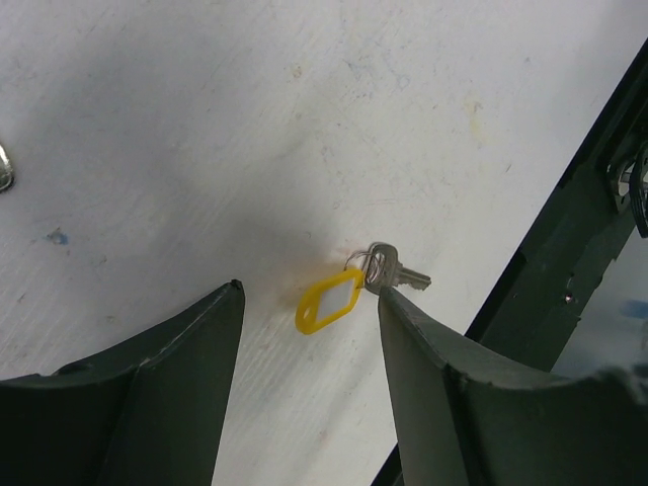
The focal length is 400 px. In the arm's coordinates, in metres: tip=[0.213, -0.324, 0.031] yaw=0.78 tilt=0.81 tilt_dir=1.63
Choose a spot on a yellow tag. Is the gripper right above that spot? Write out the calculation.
Yellow tag: at (331, 298)
Going straight down, the gripper lands at: (284, 277)
Offset right in the image ≈ 0.021 m
Offset up in the image ≈ -0.013 m
Image right, in the arm's axes = (cos(yaw), sin(yaw)) = (cos(0.78), sin(0.78)) = (0.711, 0.703)
Image up, in the arm's axes = (-sin(yaw), cos(yaw)) = (-0.703, 0.711)
Move = offset right · image right + offset up · image up = 0.021 · (0.711, 0.703) + (-0.013) · (-0.703, 0.711) = (0.024, 0.006) m
New position = tip + move = (0.213, -0.324) + (0.024, 0.006) = (0.237, -0.318) m
Distance to move = √(0.024² + 0.006²) = 0.025 m
Lined up (within 0.02 m)? 0.025 ≥ 0.02, so no
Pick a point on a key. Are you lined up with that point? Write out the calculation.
Key: at (383, 268)
Going straight down, the gripper lands at: (284, 277)
Offset right in the image ≈ 0.052 m
Offset up in the image ≈ -0.007 m, after correcting for the viewing angle (in raw pixels, the point is above the landing spot)
Image right, in the arm's axes = (cos(yaw), sin(yaw)) = (cos(0.78), sin(0.78)) = (0.711, 0.703)
Image up, in the arm's axes = (-sin(yaw), cos(yaw)) = (-0.703, 0.711)
Move = offset right · image right + offset up · image up = 0.052 · (0.711, 0.703) + (-0.007) · (-0.703, 0.711) = (0.042, 0.032) m
New position = tip + move = (0.213, -0.324) + (0.042, 0.032) = (0.255, -0.292) m
Distance to move = √(0.042² + 0.032²) = 0.053 m
Lined up (within 0.02 m)? 0.053 ≥ 0.02, so no
